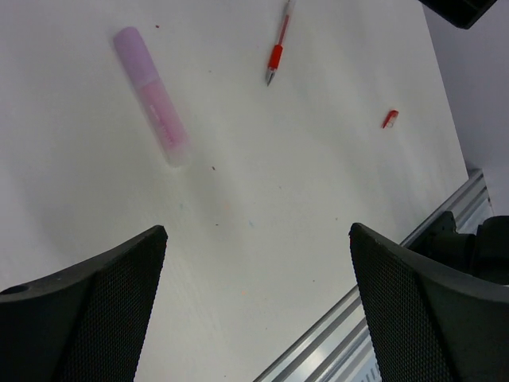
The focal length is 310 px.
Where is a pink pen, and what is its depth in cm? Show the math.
Pixel: (151, 95)
Edges: (122, 30), (183, 161)
Apparent size = sqrt((183 - 122)^2 + (161 - 30)^2) = 145 px
Actual size: about 11.6 cm
Depth = focal length * actual size / apparent size = 310 * 11.6 / 145 = 24.8 cm
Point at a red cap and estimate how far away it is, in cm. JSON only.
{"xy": [390, 118], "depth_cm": 48.5}
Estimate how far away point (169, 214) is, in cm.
27.0
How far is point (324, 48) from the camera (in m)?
0.41
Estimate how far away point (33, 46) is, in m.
0.22
